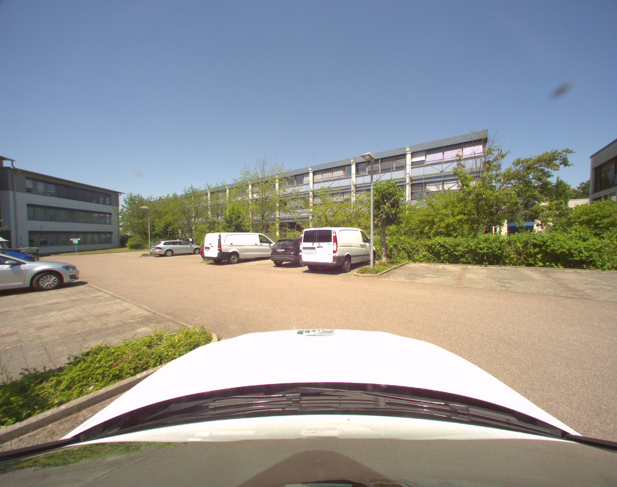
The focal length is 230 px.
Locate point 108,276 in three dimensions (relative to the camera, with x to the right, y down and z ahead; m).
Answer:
(-9.16, 1.53, 10.33)

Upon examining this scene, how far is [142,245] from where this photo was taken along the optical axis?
33.8 meters

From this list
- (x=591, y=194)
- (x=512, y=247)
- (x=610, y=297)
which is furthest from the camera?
(x=591, y=194)

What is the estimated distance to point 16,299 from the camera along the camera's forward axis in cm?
645

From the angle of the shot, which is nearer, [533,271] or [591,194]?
[533,271]

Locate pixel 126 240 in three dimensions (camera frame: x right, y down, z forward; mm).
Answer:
(-33184, -240, 41074)

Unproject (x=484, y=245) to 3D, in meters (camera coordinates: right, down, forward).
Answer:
(7.66, 0.13, 10.29)

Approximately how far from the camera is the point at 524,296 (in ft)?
17.8

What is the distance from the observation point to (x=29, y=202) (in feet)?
90.8

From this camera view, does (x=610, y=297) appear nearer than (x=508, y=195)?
Yes

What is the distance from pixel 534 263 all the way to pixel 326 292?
31.3 ft

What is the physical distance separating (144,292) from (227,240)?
670 centimetres

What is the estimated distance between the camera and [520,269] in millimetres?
9242

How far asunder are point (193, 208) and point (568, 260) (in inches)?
1387

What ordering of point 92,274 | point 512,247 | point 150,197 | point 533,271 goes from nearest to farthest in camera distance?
point 533,271 < point 512,247 < point 92,274 < point 150,197

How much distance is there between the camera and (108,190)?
1518 inches

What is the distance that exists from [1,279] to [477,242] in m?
17.2

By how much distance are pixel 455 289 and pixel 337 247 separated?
4090mm

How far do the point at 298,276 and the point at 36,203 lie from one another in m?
39.2

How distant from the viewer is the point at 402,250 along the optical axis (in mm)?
13021

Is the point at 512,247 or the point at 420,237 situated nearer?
the point at 512,247

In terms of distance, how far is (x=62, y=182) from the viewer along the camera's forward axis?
31.7m

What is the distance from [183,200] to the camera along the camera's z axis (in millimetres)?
35176
